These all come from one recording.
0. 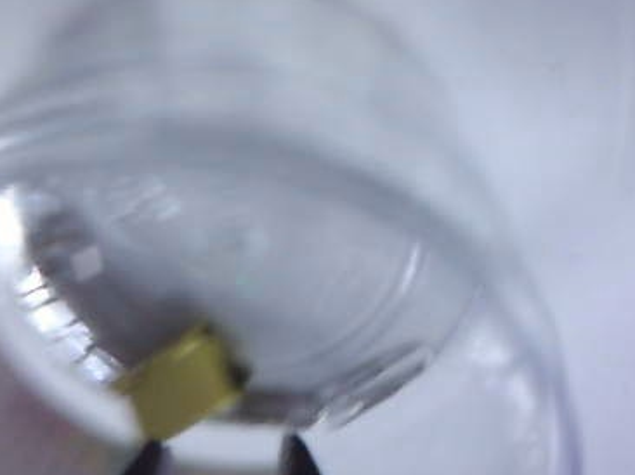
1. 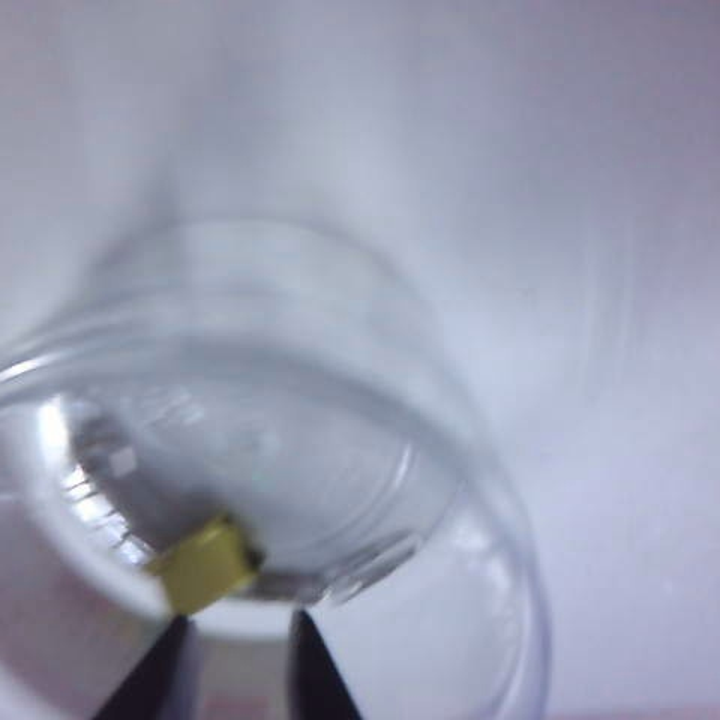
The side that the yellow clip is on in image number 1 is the left.
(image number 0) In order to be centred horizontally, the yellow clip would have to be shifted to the right.
